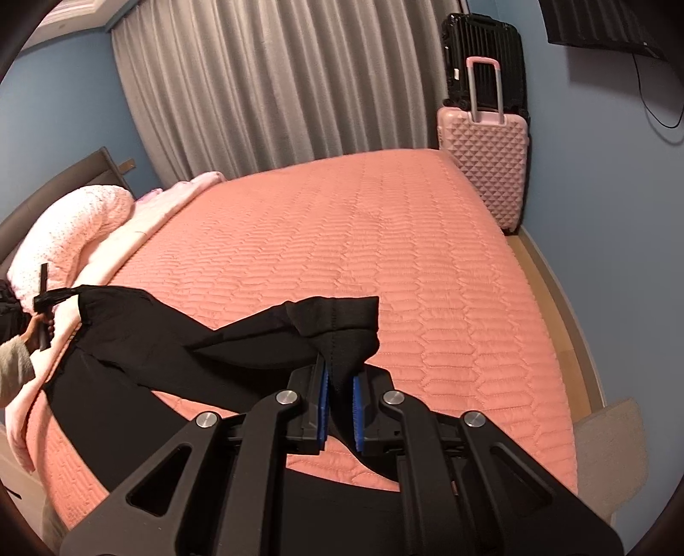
Input: Okay, how far behind point (x=318, y=396) does the pink hard-shell suitcase @ (x=487, y=158) sit?
Output: about 0.885m
Input: Is point (x=343, y=221) more than 0.2m from where the picture was taken? Answer yes or no.
Output: yes
Input: In the actual world, the pink hard-shell suitcase @ (x=487, y=158) is how far from point (x=185, y=217)?
Output: about 1.312m
